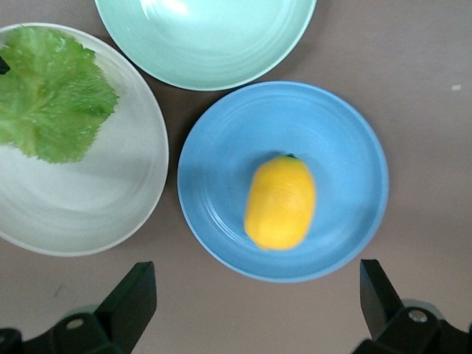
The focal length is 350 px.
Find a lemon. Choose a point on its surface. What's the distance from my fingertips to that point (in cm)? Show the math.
Where the fingertips would meet: at (258, 266), depth ≈ 16.4 cm
Lemon: at (281, 202), depth ≈ 29.5 cm
Forward = object depth - fingertip depth = 29.5 - 16.4 = 13.1 cm
Right of the fingertips ≈ 1.2 cm
Down from the fingertips ≈ -0.7 cm
Distance = sqrt(forward^2 + right^2 + down^2) = sqrt(13.1^2 + 1.2^2 + (-0.7)^2) = 13.2 cm
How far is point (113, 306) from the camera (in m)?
0.12
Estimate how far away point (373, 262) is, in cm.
14.4
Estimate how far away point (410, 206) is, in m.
0.35
